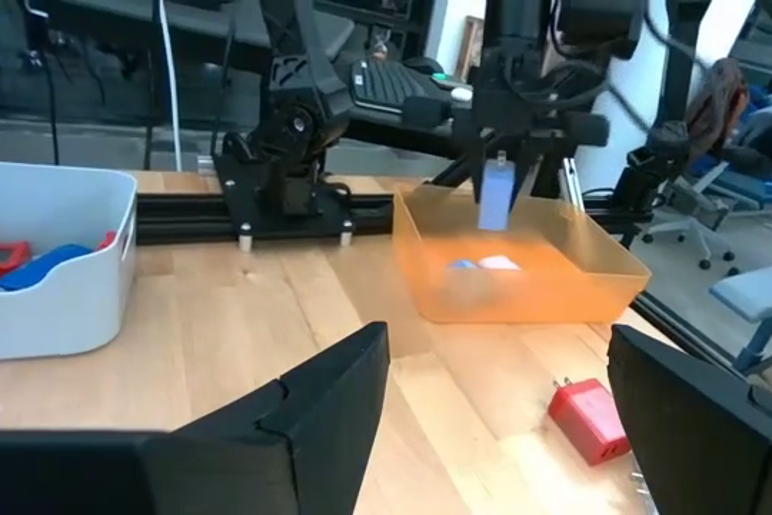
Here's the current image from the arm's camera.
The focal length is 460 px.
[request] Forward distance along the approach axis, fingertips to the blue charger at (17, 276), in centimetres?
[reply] 21.8
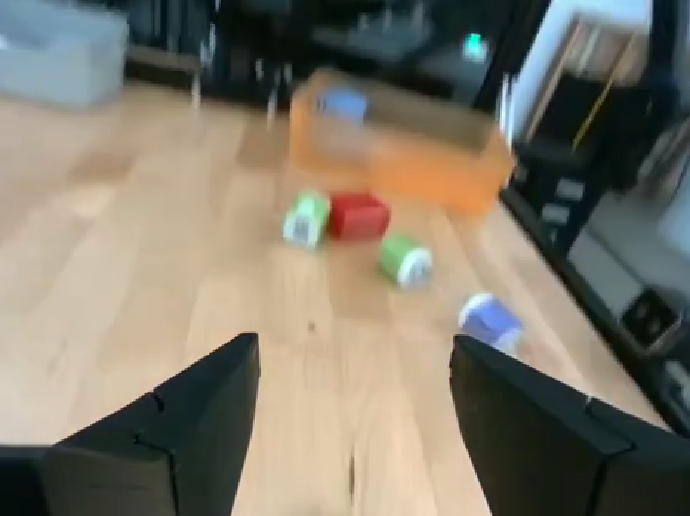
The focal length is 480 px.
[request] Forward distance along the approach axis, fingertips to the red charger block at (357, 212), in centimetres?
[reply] 32.1
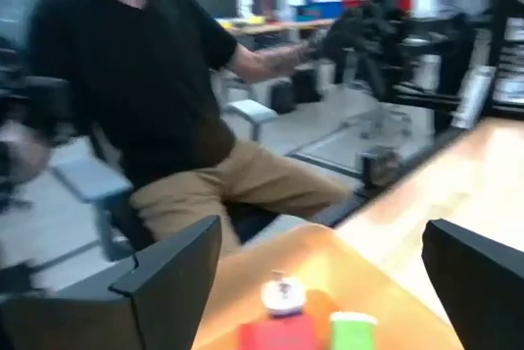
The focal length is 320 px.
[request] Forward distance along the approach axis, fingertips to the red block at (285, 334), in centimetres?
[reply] 7.6
